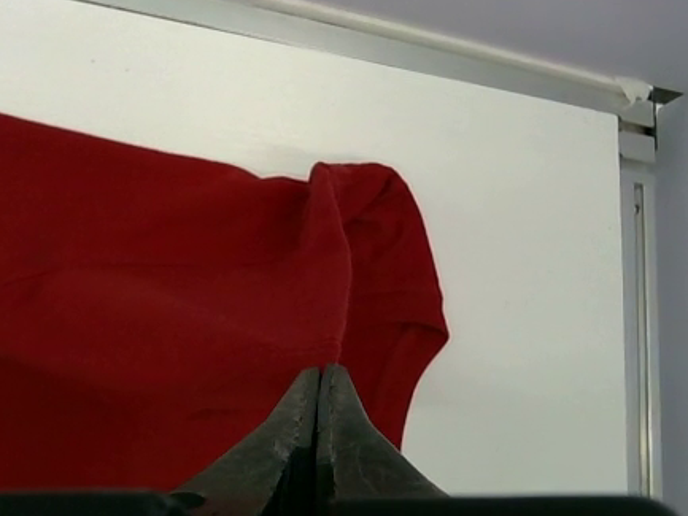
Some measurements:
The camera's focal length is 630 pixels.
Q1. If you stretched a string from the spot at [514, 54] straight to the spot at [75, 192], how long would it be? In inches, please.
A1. 11.8 inches

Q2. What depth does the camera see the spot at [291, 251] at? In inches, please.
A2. 14.0 inches

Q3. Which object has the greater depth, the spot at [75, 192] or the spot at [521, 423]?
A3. the spot at [521, 423]

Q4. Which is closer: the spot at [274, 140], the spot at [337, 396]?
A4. the spot at [337, 396]

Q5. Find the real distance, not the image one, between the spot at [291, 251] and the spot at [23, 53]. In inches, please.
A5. 7.1 inches

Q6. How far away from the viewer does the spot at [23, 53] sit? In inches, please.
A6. 13.6 inches

